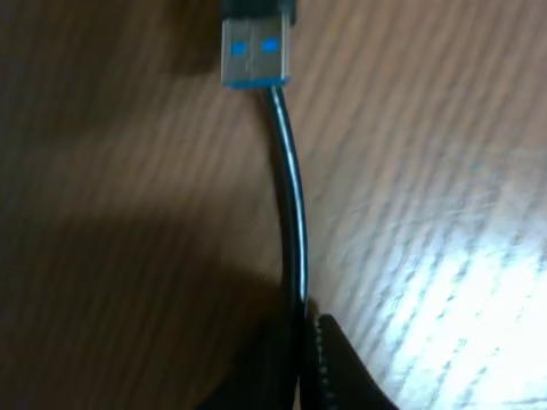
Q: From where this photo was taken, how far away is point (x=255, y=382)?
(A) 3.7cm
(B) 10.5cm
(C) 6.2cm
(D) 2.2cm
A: C
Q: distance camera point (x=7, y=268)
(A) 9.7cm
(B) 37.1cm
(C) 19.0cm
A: A
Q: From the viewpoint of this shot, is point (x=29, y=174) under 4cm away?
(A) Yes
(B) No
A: B
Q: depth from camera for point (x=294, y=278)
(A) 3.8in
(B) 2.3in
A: A
